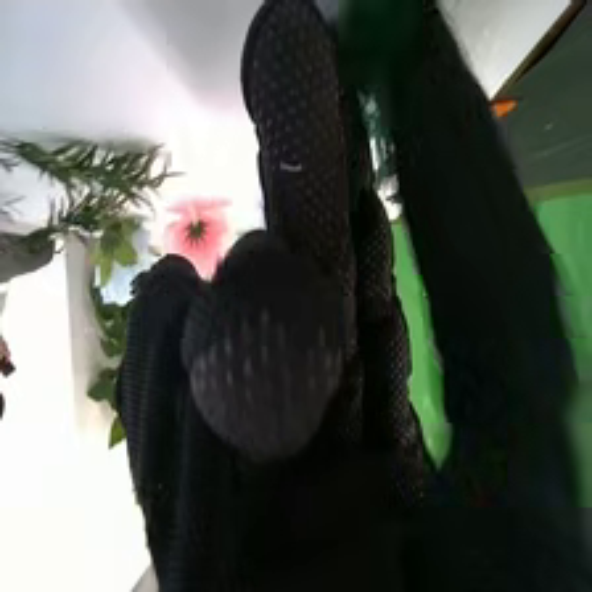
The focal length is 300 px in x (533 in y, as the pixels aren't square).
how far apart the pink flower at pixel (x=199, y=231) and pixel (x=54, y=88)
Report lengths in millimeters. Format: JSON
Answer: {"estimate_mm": 140}
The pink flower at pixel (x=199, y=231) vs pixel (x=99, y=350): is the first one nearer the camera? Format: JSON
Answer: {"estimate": true}
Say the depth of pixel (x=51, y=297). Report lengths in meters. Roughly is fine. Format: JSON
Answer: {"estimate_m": 2.51}
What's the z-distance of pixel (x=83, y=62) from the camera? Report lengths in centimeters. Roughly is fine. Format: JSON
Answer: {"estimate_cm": 10}
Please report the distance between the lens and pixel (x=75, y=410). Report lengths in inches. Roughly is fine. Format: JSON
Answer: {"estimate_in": 100}
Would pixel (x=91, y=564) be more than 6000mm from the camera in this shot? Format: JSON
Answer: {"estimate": false}
